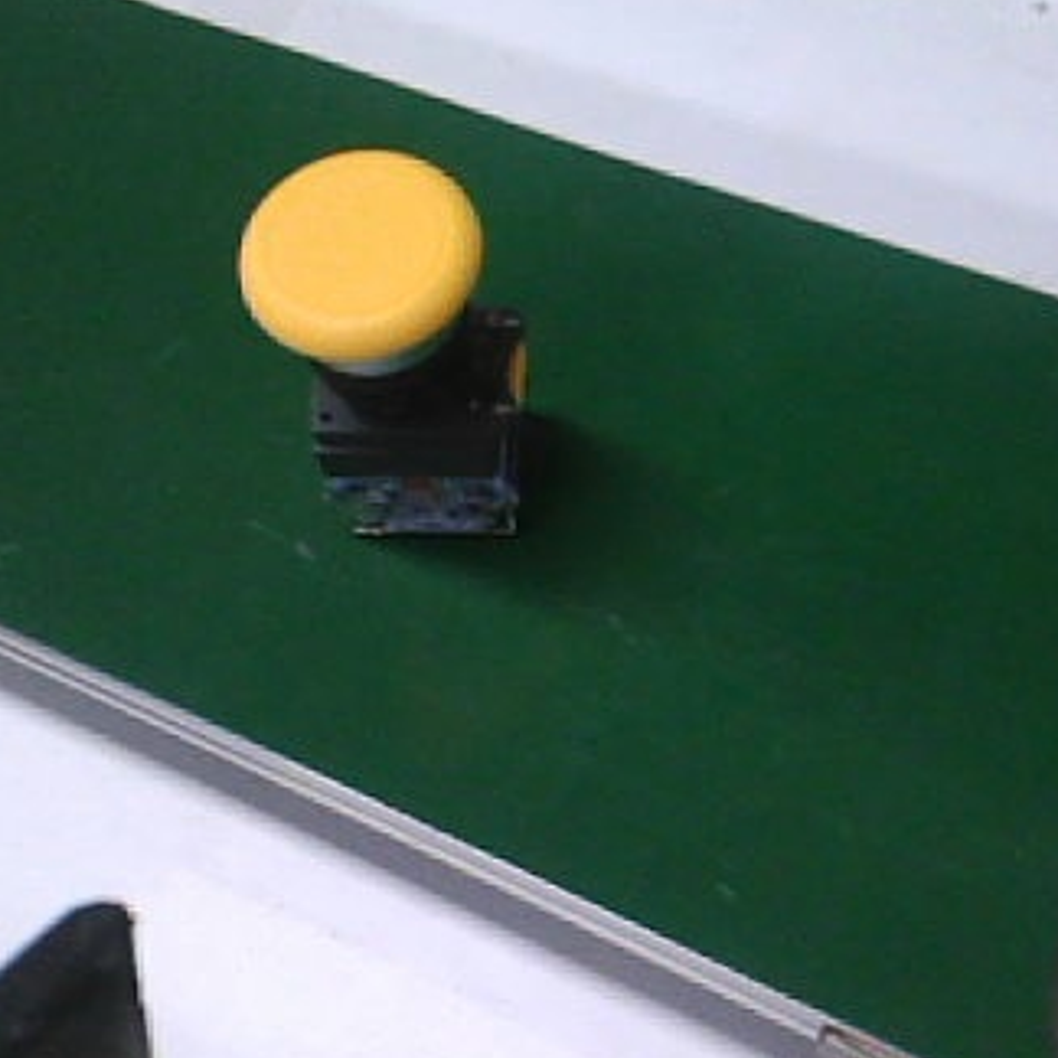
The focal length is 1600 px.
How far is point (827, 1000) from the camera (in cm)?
26.1
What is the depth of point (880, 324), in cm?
31.8
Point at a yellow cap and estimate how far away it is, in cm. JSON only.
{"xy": [360, 249], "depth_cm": 24.2}
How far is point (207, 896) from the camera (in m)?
0.354
